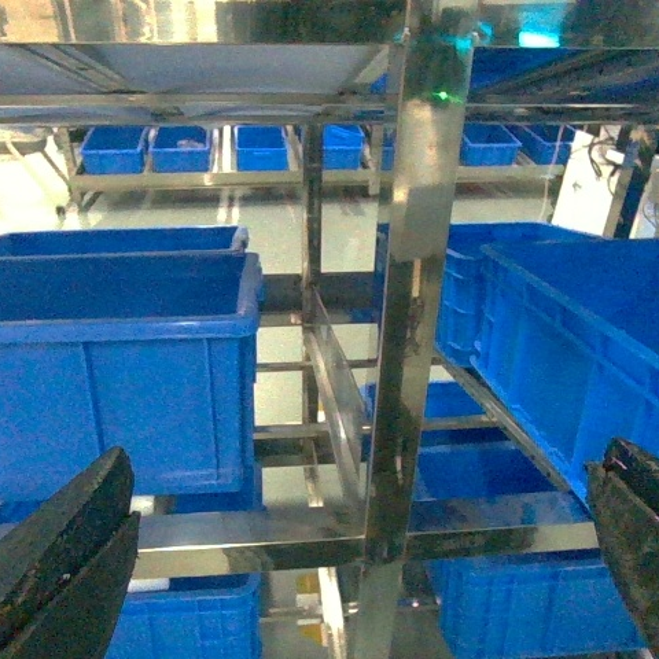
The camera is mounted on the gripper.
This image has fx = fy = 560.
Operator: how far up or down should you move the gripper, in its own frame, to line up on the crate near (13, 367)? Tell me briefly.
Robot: Move the gripper 176 mm down.
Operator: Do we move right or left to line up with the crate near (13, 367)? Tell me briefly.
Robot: Left.
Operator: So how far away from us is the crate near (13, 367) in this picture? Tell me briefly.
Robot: 451 mm or so.
